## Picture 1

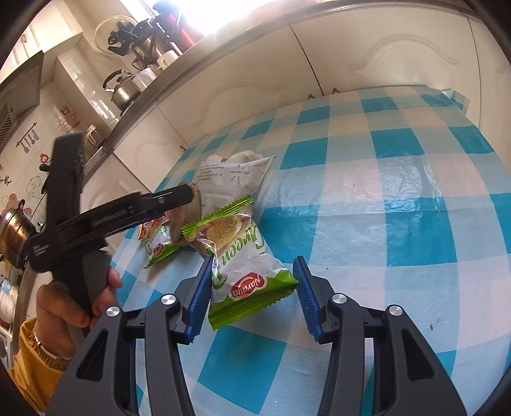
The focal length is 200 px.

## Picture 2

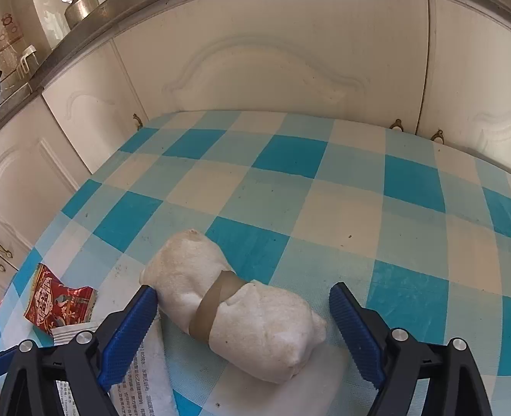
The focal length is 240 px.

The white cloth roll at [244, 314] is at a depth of 8.6 centimetres.
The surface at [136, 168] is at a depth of 23.9 centimetres.
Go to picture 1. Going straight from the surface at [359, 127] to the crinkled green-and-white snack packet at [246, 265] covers 21.8 centimetres.
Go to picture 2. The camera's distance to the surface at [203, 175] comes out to 20.5 centimetres.
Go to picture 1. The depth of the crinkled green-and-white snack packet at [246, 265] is 10.7 centimetres.
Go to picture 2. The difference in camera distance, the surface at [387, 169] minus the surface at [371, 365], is 11.6 centimetres.
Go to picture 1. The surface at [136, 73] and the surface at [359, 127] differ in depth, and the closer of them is the surface at [359, 127].
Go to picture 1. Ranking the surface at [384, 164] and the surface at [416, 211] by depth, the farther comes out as the surface at [384, 164].
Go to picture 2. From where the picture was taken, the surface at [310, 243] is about 14.2 centimetres away.
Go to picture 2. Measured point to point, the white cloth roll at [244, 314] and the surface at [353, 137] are 19.6 centimetres apart.
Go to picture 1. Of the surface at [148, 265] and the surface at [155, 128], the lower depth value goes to the surface at [148, 265].
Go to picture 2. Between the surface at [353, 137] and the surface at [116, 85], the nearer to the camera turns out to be the surface at [353, 137].
